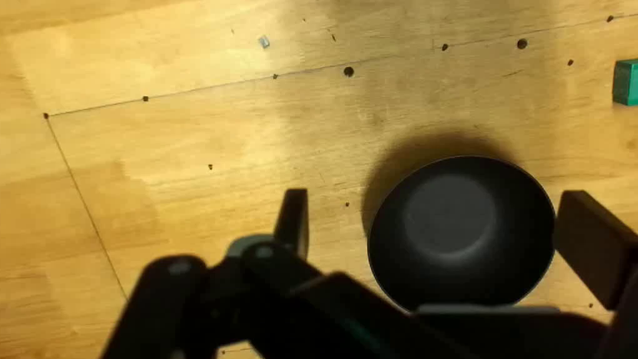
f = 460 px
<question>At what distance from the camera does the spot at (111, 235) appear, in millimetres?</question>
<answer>It's roughly 508 millimetres from the lens.</answer>
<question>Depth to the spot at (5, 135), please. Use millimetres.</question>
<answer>The depth is 489 millimetres.</answer>
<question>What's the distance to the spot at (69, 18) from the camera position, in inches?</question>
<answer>I'd estimate 17.6 inches.</answer>
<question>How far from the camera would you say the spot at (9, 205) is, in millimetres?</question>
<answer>Looks like 512 millimetres.</answer>
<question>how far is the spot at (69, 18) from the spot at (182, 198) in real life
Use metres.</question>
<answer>~0.197 metres</answer>
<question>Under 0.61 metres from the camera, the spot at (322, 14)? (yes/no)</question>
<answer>Yes.</answer>
